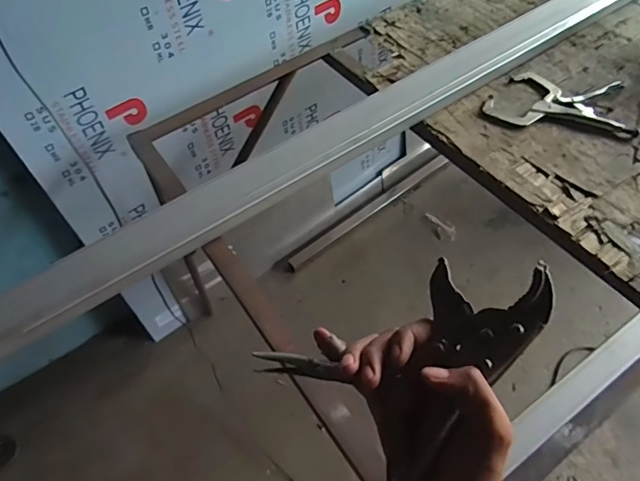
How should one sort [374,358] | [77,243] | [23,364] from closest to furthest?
[374,358] → [77,243] → [23,364]

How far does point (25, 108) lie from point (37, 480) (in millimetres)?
1167

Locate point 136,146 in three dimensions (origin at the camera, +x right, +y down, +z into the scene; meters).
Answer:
(-0.383, -0.197, 0.986)

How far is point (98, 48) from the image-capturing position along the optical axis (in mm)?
950

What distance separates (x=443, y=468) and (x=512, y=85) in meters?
0.960

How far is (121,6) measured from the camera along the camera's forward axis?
3.067ft

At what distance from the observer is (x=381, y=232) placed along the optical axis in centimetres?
183.8

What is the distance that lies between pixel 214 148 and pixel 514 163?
762 millimetres

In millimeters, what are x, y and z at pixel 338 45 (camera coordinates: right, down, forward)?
(42, -459, 1143)

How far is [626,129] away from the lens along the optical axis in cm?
96.8

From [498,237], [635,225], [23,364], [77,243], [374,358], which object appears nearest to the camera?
[374,358]

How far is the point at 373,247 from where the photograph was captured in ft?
5.897

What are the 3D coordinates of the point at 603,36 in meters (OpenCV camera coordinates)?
(0.640, -0.460, 1.130)

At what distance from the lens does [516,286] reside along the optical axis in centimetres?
166.3

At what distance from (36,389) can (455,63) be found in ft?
5.078

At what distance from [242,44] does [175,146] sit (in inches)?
11.96

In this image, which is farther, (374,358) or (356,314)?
(356,314)

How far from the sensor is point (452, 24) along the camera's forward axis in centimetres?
117.9

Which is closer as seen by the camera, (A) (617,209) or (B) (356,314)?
(A) (617,209)

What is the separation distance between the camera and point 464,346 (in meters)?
0.319

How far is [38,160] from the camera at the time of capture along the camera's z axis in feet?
3.329

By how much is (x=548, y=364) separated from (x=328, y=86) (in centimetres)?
115.4

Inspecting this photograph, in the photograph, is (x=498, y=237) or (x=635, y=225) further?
(x=498, y=237)
